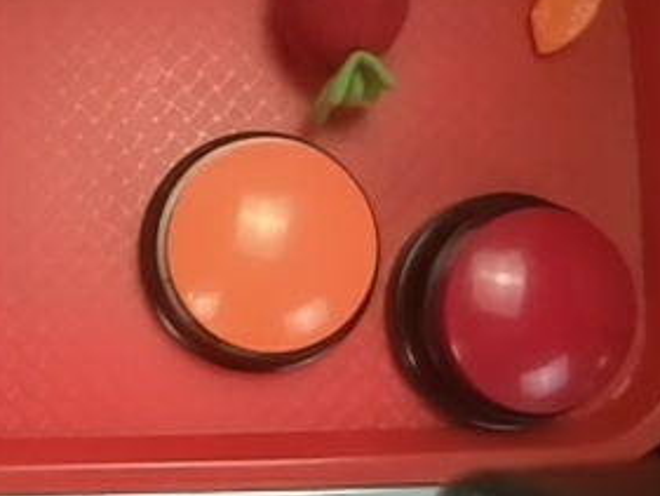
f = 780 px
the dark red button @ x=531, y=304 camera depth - 28.6 centimeters
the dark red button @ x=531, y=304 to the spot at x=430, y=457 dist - 6.5 centimeters
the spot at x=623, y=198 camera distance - 33.5 centimeters
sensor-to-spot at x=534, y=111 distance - 32.9 centimeters
